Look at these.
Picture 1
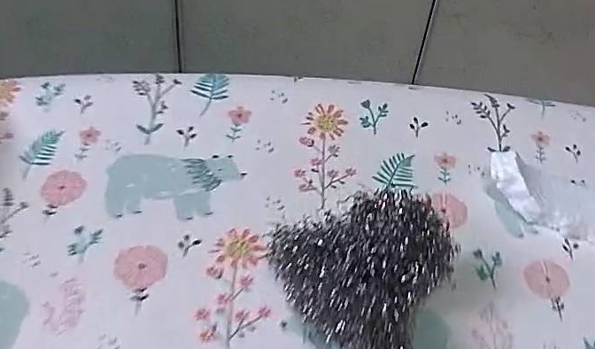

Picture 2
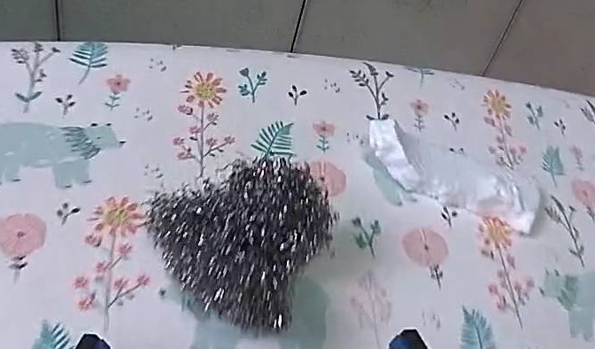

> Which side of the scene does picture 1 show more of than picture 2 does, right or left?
Left
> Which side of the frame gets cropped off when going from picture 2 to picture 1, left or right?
Right
